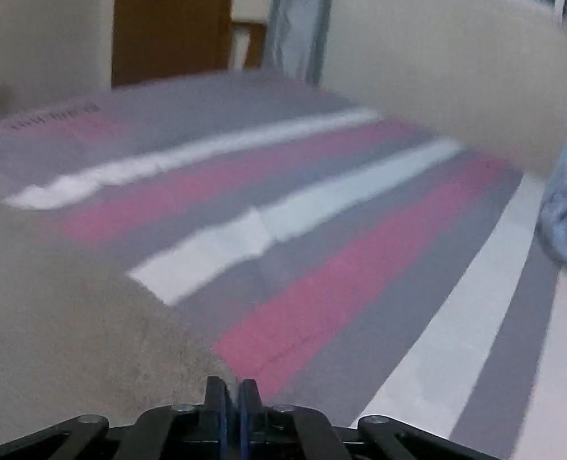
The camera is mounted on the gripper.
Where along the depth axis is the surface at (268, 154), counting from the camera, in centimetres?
59.9 cm
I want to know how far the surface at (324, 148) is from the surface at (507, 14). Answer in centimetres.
94.4 cm
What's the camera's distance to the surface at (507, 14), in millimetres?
1066 mm
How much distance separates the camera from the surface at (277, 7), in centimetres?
134.3 cm
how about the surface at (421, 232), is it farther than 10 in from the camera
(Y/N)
Y
